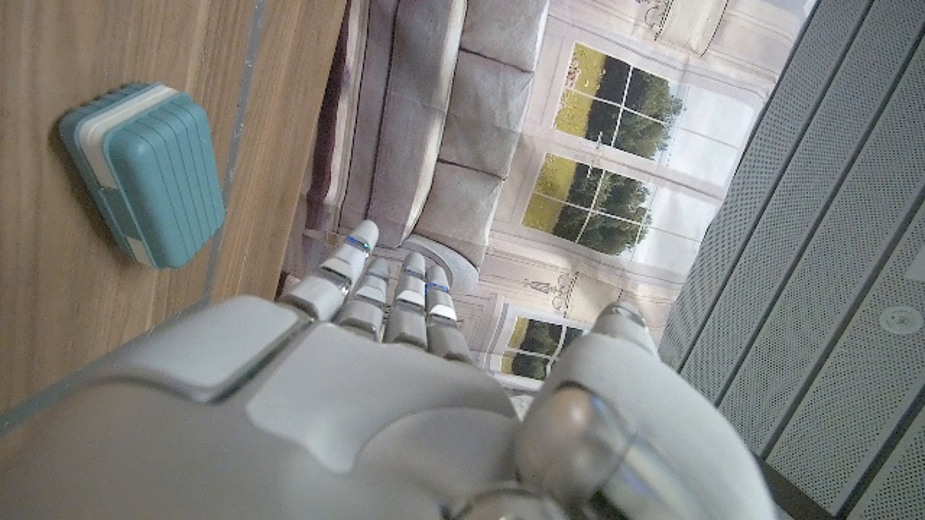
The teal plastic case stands 5.0 cm high.
